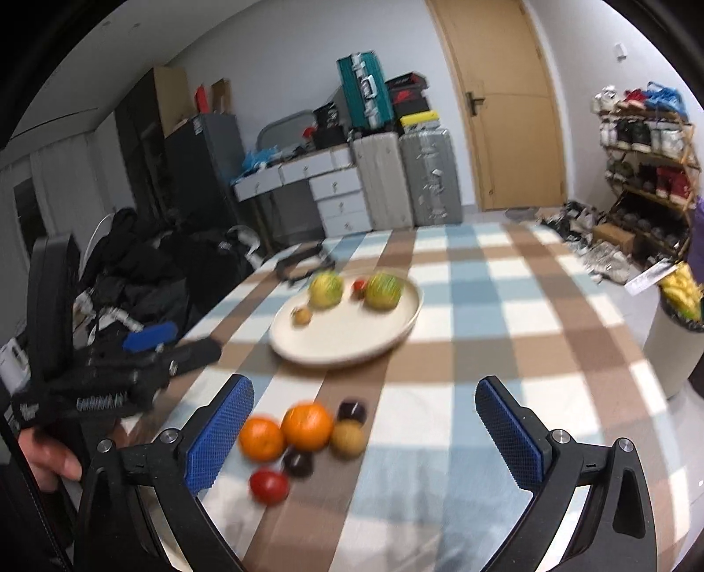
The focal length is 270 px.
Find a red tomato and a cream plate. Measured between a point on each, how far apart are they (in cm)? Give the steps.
Red tomato: pixel (267, 485), depth ≈ 16.1 cm
Cream plate: pixel (346, 334), depth ≈ 34.5 cm
Difference in the image plane ≈ 10.9 cm
Depth difference = 34.5 − 16.1 = 18.4 cm
Distance = √(difference in the image plane² + depth difference²) = √(10.9² + 18.4²) = 21.4 cm
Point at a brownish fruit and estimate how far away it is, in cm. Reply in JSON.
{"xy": [348, 441], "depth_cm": 19.1}
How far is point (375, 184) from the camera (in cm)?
197.0
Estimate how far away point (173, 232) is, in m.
0.82
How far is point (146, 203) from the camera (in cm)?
204.3
